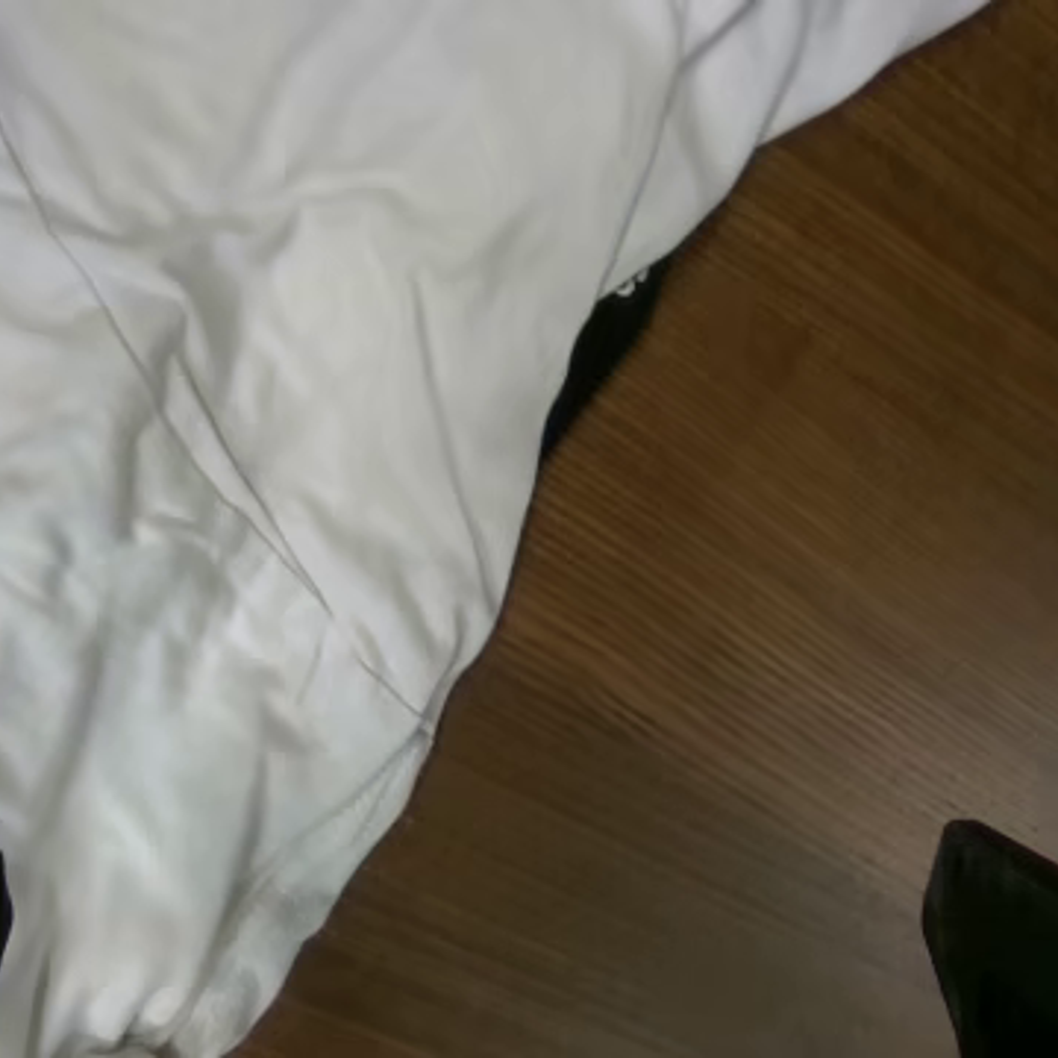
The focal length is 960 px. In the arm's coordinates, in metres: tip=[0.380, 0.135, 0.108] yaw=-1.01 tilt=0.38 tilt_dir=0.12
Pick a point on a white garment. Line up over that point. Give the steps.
White garment: at (66, 298)
Where the gripper would land: (382, 637)
Offset right in the image ≈ -0.056 m
Offset up in the image ≈ 0.065 m
Image right, in the arm's axes = (cos(yaw), sin(yaw)) = (cos(-1.01), sin(-1.01)) = (0.532, -0.847)
Image up, in the arm's axes = (-sin(yaw), cos(yaw)) = (0.847, 0.532)
Move = offset right * image right + offset up * image up = -0.056 * (0.532, -0.847) + 0.065 * (0.847, 0.532) = (0.025, 0.082) m
Goal = tip + move = (0.380, 0.135) + (0.025, 0.082) = (0.405, 0.217) m
Distance to move = sqrt(0.025^2 + 0.082^2) = 0.086 m
Lined up to begin with (within 0.02 m)? 0.086 >= 0.02, so no
